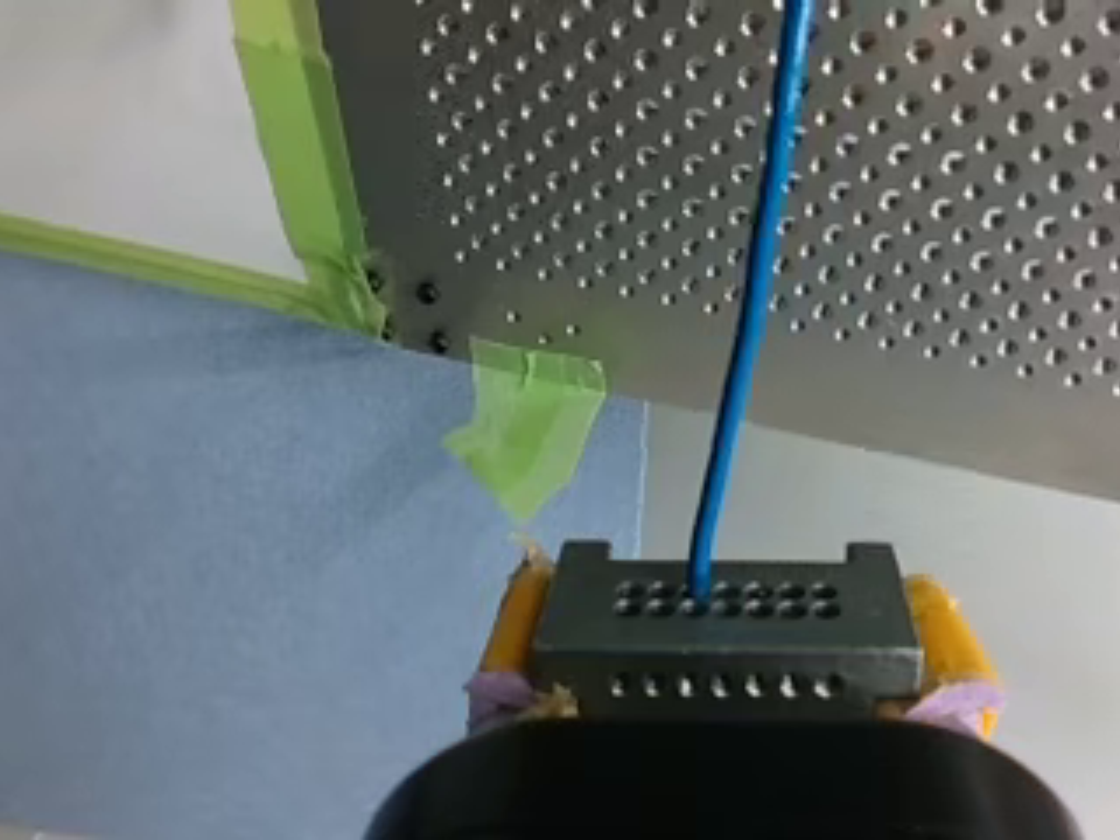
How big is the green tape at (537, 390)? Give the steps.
Physical size ≈ 8.1 cm
Edge pixels: (502, 504), (542, 351)
Size in the image = √((542 - 502)² + (504 - 351)²) = 158 px
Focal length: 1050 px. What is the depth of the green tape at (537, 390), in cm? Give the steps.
Depth = focal length × physical size / size in the image = 1050 × 8.1 / 158 = 53.8 cm
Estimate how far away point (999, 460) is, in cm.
49.5
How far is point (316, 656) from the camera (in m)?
0.742
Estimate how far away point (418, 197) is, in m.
0.475
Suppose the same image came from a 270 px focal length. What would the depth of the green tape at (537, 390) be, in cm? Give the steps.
Depth = focal length × physical size / size in the image = 270 × 8.1 / 158 = 13.8 cm
